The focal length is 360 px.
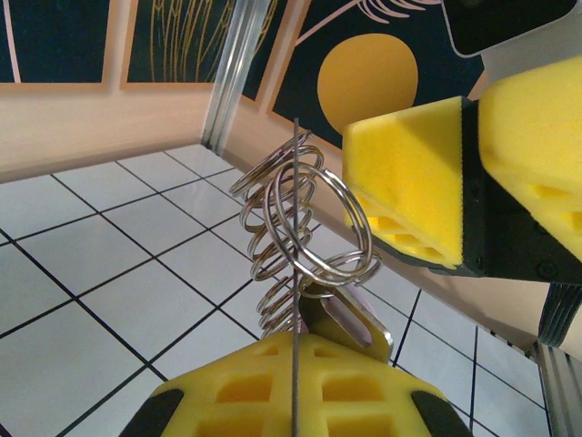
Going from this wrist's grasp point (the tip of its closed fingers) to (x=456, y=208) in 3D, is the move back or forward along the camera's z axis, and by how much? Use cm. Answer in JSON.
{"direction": "forward", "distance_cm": 2.3}

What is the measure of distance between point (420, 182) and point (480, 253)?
46 millimetres

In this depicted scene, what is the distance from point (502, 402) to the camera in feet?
1.467

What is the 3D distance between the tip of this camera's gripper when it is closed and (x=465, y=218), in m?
0.072

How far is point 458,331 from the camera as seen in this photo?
53.4 centimetres

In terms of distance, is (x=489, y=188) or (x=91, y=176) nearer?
(x=489, y=188)

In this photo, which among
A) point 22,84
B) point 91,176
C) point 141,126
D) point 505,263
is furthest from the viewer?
point 141,126

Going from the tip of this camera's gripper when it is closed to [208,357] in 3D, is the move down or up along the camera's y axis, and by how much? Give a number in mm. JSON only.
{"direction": "down", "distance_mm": 99}

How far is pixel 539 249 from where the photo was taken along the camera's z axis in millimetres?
119

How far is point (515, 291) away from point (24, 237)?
0.713 metres

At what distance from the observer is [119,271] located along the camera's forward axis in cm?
39.1

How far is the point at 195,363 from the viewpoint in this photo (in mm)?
337

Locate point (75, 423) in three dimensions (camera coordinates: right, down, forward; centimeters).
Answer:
(-15.8, 15.0, 26.3)

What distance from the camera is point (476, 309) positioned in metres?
0.646

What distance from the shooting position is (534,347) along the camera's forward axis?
0.600 m

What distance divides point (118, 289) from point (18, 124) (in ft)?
0.826

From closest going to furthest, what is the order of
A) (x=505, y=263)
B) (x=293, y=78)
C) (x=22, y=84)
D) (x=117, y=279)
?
(x=505, y=263), (x=117, y=279), (x=22, y=84), (x=293, y=78)

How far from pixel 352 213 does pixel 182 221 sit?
1.431ft

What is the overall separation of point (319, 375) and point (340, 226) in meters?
0.639

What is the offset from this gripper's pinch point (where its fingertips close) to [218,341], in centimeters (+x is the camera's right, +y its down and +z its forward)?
(-7.3, 8.9, 27.2)

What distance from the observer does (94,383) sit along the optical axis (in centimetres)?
29.0

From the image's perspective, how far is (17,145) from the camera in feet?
1.470

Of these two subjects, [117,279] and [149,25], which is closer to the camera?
[117,279]

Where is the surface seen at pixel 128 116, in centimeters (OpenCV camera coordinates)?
(-25.8, -16.6, 57.5)

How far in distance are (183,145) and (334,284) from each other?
0.712 meters

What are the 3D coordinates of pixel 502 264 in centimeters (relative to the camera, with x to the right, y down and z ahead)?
(7.6, 1.6, 12.7)
